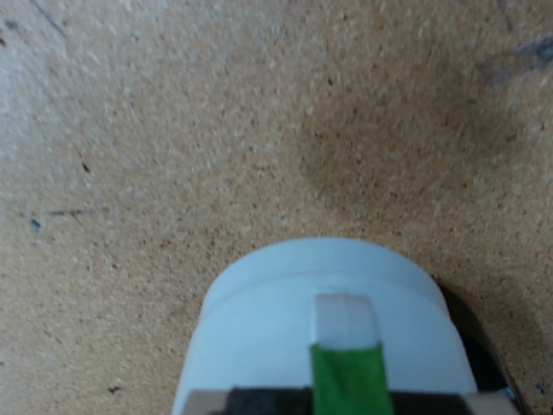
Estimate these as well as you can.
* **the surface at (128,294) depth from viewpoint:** 0.271 meters
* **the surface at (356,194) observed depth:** 0.234 meters
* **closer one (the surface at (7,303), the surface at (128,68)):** the surface at (128,68)
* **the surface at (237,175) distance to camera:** 0.231 meters
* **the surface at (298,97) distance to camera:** 0.210 meters
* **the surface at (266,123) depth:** 0.217 meters
